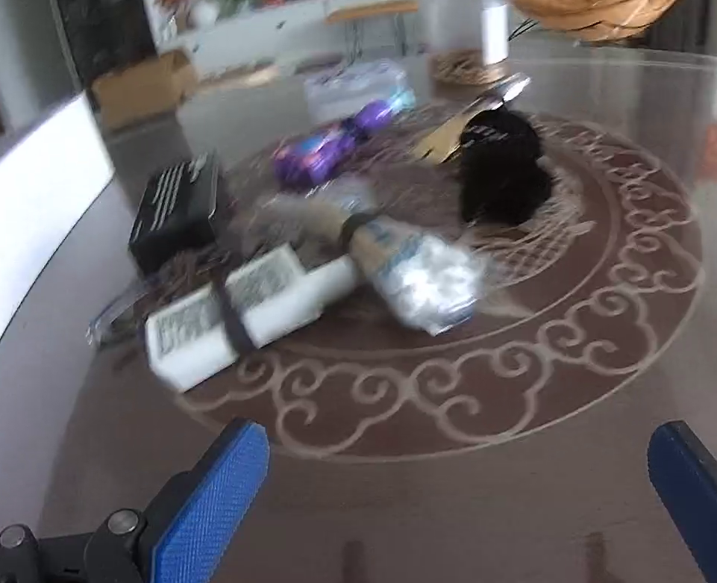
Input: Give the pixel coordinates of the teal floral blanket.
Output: No teal floral blanket in view, so I can't say.
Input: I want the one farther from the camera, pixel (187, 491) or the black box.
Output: The black box.
